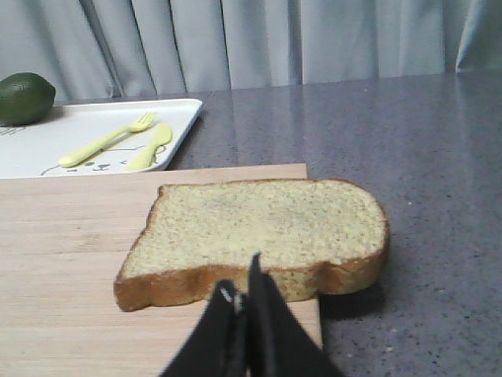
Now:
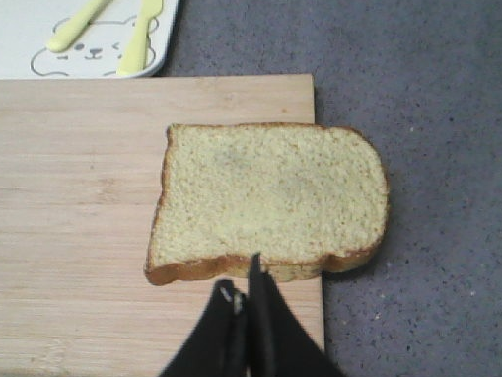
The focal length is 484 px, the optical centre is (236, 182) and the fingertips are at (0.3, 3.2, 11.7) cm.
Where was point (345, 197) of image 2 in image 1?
[339, 222]
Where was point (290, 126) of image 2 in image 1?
[282, 181]
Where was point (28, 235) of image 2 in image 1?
out of view
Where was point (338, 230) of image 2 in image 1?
[333, 245]
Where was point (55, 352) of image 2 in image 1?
out of view
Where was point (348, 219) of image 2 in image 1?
[344, 237]
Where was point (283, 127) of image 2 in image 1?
[275, 181]
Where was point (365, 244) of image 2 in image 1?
[363, 254]
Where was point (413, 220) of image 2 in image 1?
[421, 267]
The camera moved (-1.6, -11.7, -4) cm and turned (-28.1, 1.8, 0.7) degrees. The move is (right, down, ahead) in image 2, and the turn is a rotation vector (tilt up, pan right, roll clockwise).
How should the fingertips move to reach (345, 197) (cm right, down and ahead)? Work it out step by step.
In image 1: (339, 222)
Lens distortion: small
With the camera's turn undone = (339, 222) rotated by (28.1, -1.8, -0.7) degrees = (330, -28)
Parallax in y = -28 - 197 = -225 px
Pixels from centre = -28 - 182 = -210 px
Depth = (focal length * move down - pixels from centre * move ahead) / parallax = (484 * (-11.7) - (-210) * (-4)) / (-225) = (-5662.8 - 840) / (-225) = -6502.8 / (-225) = 28.9 cm
Right of the camera = (x - centre x) * depth / focal length = (345 - 236) * 28.9 / 484 = 6.5 cm
Down from the camera = (y - centre y) * depth / focal length = (197 - 182) * 28.9 / 484 = 0.9 cm
Offset = (right, down, depth) - fingertips = (6.5, 0.9, 28.9) - (0.3, 3.2, 11.7) = (6.2, -2.3, 17.2) cm
Would closing now pinch that exact spot? no
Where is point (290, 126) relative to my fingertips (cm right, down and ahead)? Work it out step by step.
In image 1: (282, 181)
Lens distortion: small
With the camera's turn undone = (282, 181) rotated by (28.1, -1.8, -0.7) degrees = (270, -78)
Parallax in y = -78 - 126 = -204 px
Pixels from centre = -78 - 182 = -260 px
Depth = (focal length * move down - pixels from centre * move ahead) / parallax = (484 * (-11.7) - (-260) * (-4)) / (-204) = (-5662.8 - 1040) / (-204) = -6702.8 / (-204) = 32.9 cm
Right of the camera = (x - centre x) * depth / focal length = (290 - 236) * 32.9 / 484 = 3.7 cm
Down from the camera = (y - centre y) * depth / focal length = (126 - 182) * 32.9 / 484 = -3.8 cm
Offset = (right, down, depth) - fingertips = (3.7, -3.8, 32.9) - (0.3, 3.2, 11.7) = (3.4, -7.0, 21.2) cm
Would closing now pinch that exact spot? no
